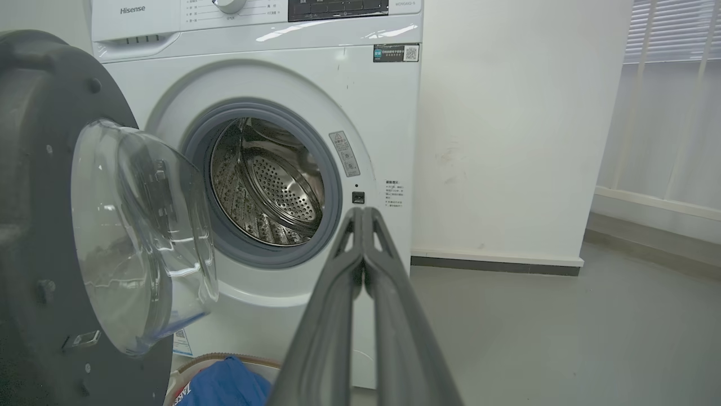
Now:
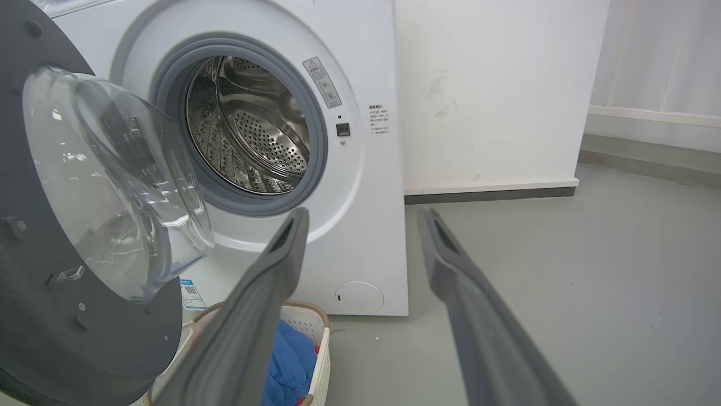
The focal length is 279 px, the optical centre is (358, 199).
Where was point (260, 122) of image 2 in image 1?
[276, 170]
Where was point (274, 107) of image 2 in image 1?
[292, 158]
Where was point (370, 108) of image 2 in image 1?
[387, 183]
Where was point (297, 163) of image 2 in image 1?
[306, 212]
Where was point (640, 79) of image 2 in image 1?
[644, 166]
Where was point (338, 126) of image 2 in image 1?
[354, 194]
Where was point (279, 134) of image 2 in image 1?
[292, 182]
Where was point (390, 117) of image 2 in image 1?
[405, 191]
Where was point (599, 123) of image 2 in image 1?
[605, 204]
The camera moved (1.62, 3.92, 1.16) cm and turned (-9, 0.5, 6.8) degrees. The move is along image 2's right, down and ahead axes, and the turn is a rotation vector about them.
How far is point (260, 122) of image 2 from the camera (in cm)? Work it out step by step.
In image 1: (276, 170)
Lens distortion: small
Without the rotation = (276, 170) rotated by (9, -0.5, -6.8) degrees = (266, 135)
Parallax in y = 135 − 122 = 13 px
Pixels from centre = 135 − 199 = -64 px
Depth = (focal length × move down − pixels from centre × move ahead) ÷ parallax = (279 × 3.92 − (-64) × 1.16) ÷ 13 = (1093.68 − (-74.24)) ÷ 13 = 1167.92 ÷ 13 = 89.8 cm
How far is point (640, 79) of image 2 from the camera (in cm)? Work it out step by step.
In image 1: (644, 166)
Lens distortion: too large to triangulate
Depth ≈ 121.0 cm
